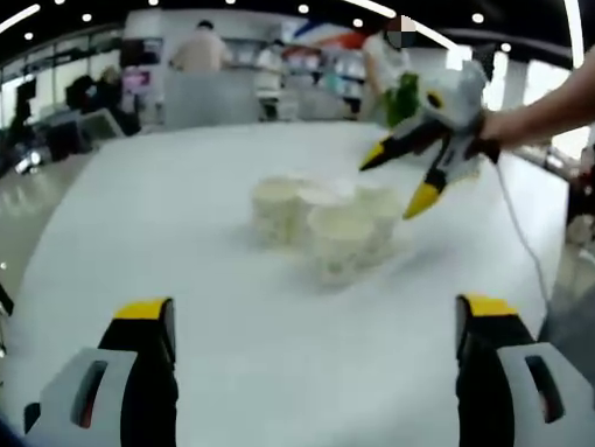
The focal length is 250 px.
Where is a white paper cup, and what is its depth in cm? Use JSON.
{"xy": [342, 230], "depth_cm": 27.1}
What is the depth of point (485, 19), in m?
2.75
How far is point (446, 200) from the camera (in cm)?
55.5
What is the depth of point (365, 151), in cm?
86.7
